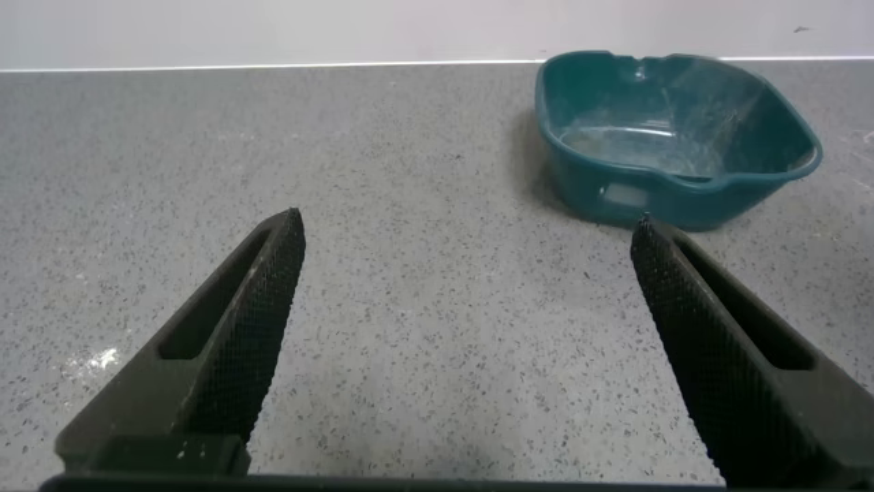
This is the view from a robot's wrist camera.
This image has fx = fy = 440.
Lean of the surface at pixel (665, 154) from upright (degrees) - 85 deg
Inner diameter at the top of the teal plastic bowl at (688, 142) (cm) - 20.0 cm
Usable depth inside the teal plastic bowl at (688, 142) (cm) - 7.4 cm
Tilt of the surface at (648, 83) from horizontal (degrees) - 67 deg
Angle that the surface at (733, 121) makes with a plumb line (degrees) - 14 deg
